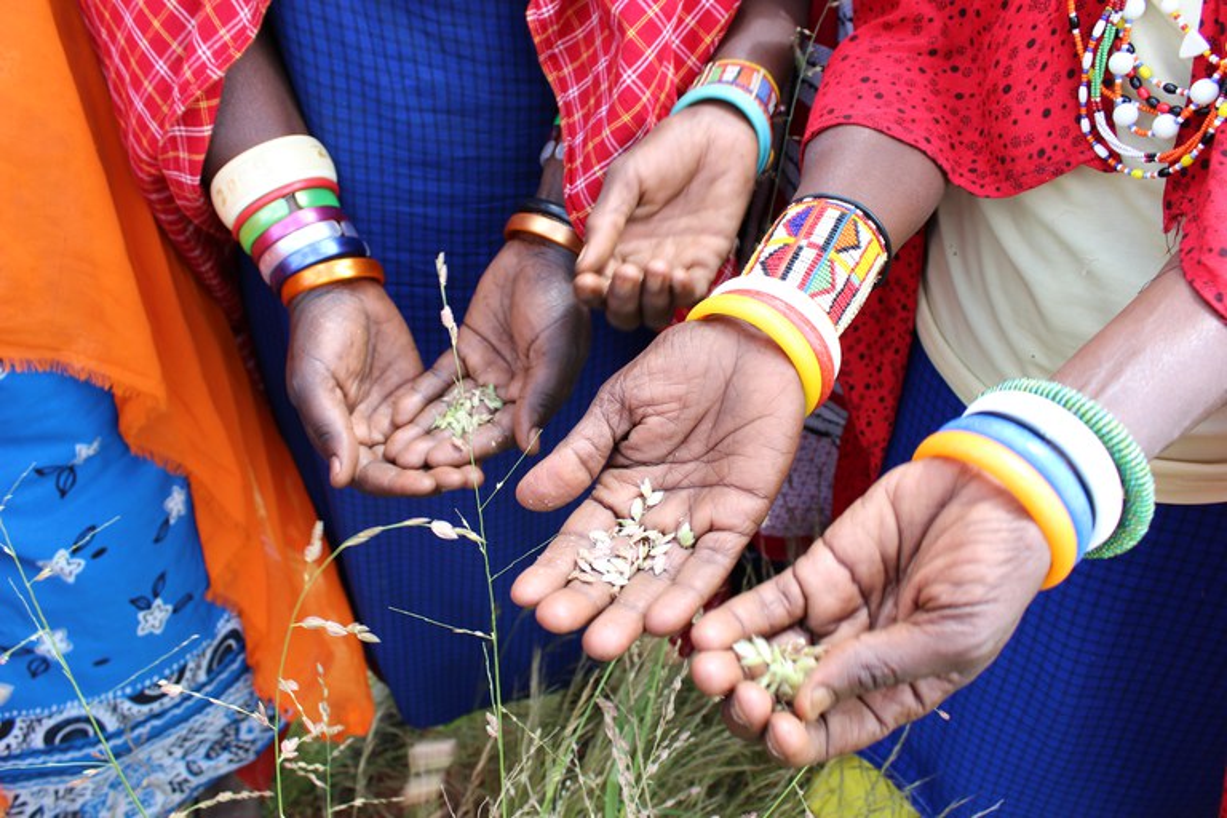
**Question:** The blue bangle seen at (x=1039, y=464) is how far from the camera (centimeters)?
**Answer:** 66.8 cm.

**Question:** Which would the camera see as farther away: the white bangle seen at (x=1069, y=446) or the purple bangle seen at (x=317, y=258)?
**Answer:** The purple bangle.

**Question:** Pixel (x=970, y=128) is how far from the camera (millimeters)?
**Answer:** 801 mm.

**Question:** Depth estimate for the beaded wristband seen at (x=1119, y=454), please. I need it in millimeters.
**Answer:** 669 mm.

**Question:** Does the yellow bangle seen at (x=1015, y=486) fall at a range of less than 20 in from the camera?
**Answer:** Nope.

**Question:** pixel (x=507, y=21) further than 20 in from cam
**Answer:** Yep.

